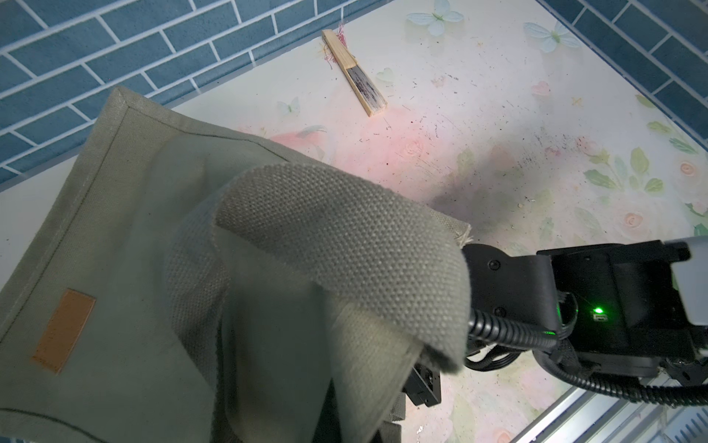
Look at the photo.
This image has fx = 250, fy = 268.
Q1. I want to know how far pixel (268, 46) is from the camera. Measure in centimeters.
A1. 49.8cm.

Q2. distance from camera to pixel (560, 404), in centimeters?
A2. 33.6cm.

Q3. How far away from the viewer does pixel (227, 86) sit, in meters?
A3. 0.467m.

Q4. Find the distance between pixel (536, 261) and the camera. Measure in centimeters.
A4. 14.3cm.

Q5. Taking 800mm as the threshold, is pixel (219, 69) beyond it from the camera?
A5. No.

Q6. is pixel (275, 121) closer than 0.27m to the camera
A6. No.

